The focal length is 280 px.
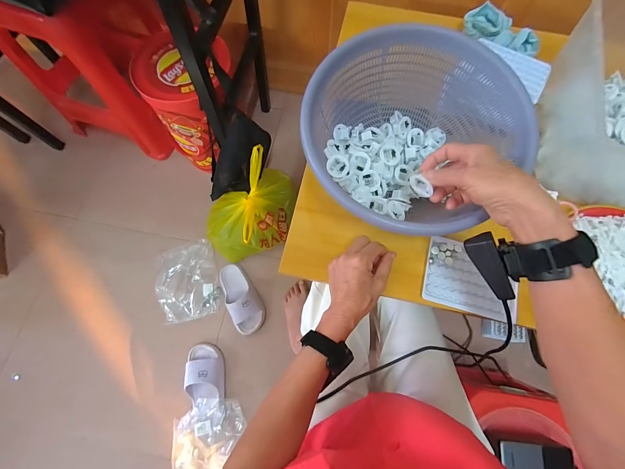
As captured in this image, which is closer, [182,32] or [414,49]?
[414,49]

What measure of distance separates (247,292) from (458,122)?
67.8 centimetres

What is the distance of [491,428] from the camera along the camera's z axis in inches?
21.36

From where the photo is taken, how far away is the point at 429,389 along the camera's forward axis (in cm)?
42.5

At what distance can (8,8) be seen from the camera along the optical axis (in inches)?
27.88

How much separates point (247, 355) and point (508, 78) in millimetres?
858

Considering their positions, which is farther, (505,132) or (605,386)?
(505,132)

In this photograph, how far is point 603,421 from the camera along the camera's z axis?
217 mm

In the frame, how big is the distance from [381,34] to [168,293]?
82.5cm

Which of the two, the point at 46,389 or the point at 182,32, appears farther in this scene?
the point at 46,389

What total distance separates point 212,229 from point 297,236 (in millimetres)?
536

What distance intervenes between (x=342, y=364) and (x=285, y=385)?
9.3cm

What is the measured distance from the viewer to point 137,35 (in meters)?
0.90

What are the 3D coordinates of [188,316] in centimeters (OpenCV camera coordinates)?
(-36.7, 24.1, 82.6)

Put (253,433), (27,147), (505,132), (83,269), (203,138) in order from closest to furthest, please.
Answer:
1. (253,433)
2. (505,132)
3. (203,138)
4. (83,269)
5. (27,147)

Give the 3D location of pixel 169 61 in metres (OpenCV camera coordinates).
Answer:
(-0.392, -0.475, 0.771)

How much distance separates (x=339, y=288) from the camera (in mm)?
367

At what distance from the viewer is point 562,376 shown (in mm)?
250

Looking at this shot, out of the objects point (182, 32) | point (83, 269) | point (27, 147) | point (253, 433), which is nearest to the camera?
point (253, 433)

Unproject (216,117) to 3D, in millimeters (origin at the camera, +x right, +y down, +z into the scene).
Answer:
(-232, -283, 680)

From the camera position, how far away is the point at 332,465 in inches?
8.95

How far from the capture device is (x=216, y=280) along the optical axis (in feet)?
2.90

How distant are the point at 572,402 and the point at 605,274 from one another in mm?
265
